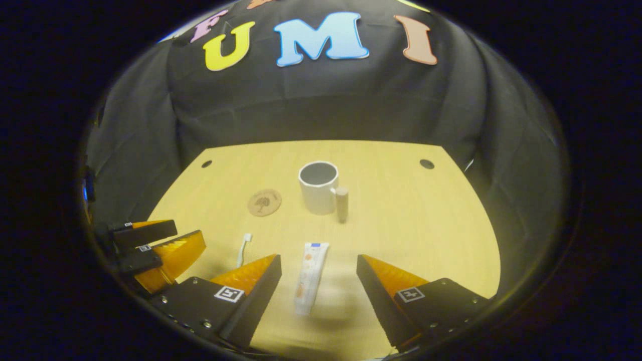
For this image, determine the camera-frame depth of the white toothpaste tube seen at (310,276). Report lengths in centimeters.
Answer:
24.2 cm
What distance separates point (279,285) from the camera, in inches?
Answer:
9.2 in
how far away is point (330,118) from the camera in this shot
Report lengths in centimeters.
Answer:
57.4 cm
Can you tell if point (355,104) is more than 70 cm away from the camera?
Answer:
Nope
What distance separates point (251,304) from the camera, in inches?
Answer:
2.6 in
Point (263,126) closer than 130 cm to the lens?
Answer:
Yep
